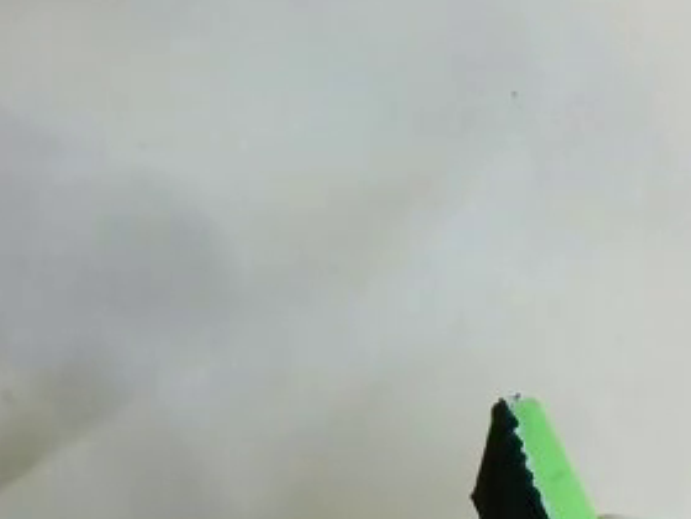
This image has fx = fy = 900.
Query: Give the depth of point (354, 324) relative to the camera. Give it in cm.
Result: Around 23.7 cm
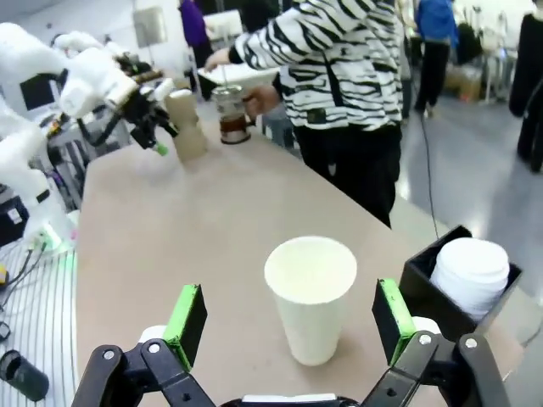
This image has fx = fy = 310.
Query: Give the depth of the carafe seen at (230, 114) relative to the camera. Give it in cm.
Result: Around 91.8 cm
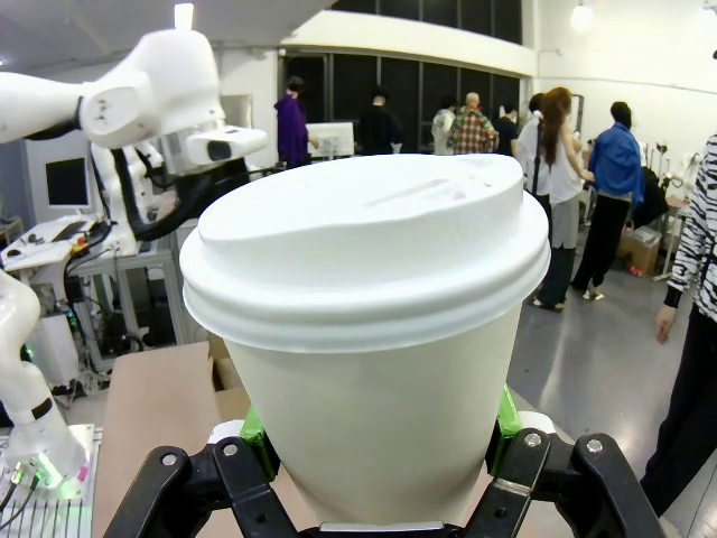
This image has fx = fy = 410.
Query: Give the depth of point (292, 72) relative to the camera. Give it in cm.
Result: Around 585.1 cm
